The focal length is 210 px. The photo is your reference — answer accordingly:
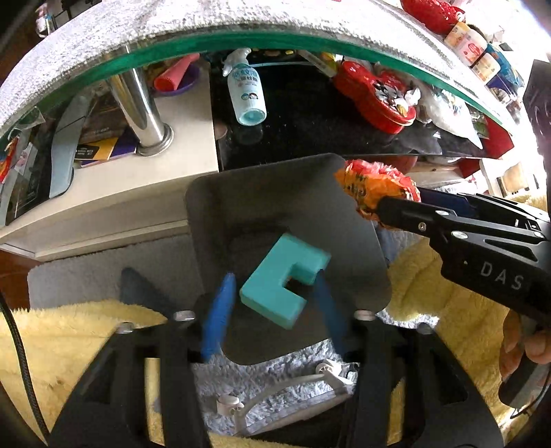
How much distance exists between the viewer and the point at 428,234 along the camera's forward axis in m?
0.09

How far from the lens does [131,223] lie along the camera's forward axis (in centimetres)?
28.7

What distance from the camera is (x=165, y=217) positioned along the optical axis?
30.8 cm

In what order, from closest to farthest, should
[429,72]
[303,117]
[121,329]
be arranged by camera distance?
[121,329]
[429,72]
[303,117]

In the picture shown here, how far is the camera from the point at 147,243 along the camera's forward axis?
38.2cm

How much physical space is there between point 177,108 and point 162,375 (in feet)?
0.96

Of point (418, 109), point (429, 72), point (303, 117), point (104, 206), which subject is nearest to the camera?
point (429, 72)

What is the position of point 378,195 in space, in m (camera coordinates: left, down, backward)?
(-0.067, -0.017, -0.128)

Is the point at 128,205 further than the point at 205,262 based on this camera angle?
Yes

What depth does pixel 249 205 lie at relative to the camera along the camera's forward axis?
209 millimetres

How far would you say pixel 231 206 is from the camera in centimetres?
20.6

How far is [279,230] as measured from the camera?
0.681ft

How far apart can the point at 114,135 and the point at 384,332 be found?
0.32 meters

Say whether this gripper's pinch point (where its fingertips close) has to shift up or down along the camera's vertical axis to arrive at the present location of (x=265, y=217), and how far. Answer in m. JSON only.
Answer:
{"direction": "up", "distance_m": 0.039}

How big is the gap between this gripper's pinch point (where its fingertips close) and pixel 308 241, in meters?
0.09

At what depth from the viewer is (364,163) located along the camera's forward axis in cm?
14.2

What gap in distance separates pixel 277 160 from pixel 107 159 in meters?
0.22

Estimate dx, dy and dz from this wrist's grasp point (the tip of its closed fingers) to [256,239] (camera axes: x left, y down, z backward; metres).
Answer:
(0.019, -0.018, -0.071)

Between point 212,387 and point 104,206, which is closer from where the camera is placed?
point 104,206

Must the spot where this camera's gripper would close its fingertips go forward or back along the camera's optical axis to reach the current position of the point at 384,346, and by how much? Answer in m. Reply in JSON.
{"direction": "back", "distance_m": 0.072}

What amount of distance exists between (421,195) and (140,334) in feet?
0.62

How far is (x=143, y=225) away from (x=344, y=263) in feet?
1.04

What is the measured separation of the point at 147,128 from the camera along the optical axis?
18.2 centimetres

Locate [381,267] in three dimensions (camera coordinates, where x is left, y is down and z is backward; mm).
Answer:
(-117, 51, -213)

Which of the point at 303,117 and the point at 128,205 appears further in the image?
the point at 303,117

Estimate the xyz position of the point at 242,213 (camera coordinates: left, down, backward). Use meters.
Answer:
(0.033, -0.008, -0.206)

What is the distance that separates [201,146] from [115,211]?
152 millimetres
